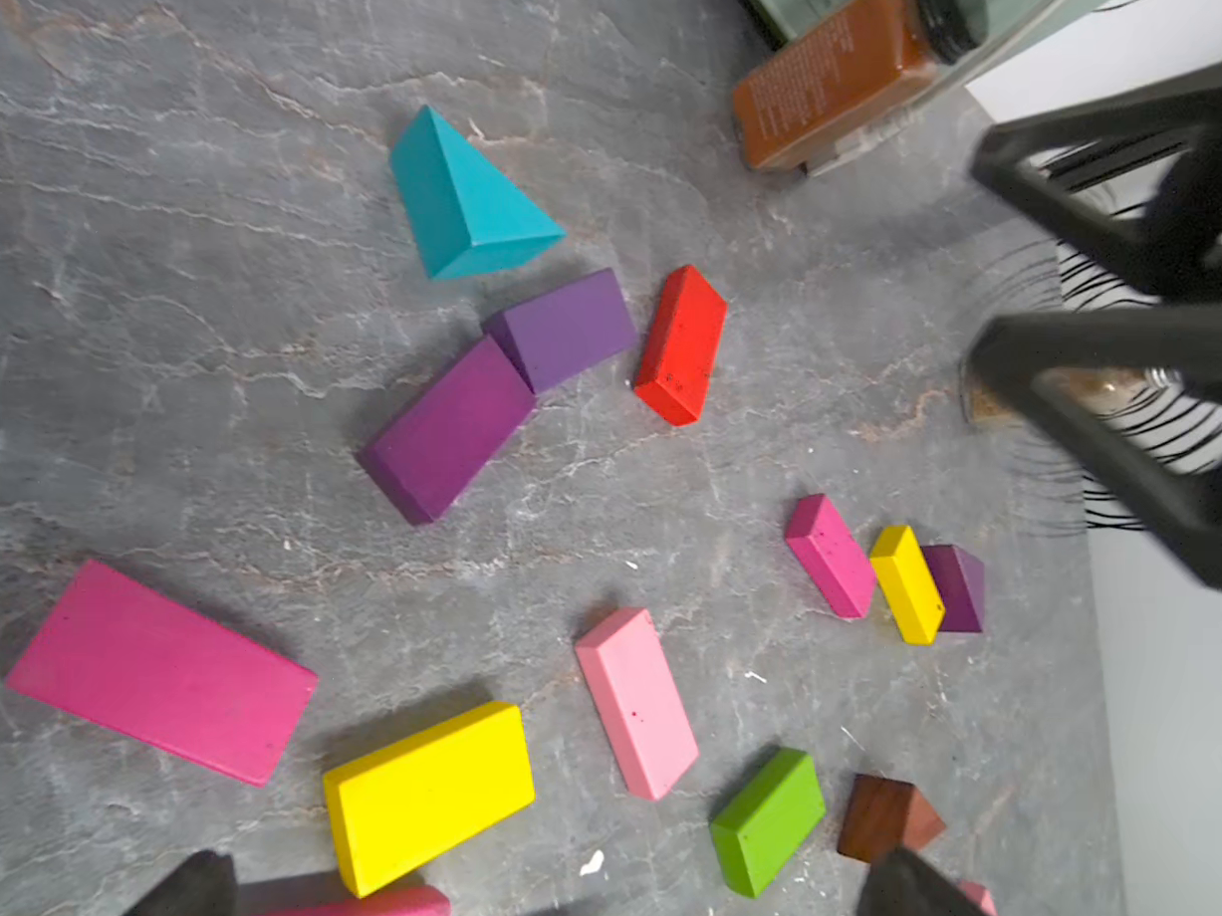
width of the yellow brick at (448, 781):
0.033 metres.
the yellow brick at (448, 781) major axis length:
0.061 metres.
